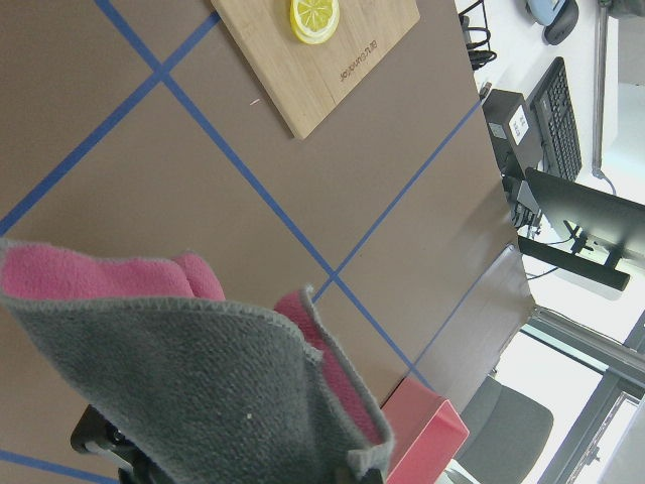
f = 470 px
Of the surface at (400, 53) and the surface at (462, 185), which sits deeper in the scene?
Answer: surface at (462, 185)
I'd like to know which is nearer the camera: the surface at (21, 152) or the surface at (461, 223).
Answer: surface at (21, 152)
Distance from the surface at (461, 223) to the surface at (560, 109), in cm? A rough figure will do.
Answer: 52
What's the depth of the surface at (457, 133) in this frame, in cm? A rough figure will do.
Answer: 80
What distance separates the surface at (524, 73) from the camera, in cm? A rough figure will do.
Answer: 105
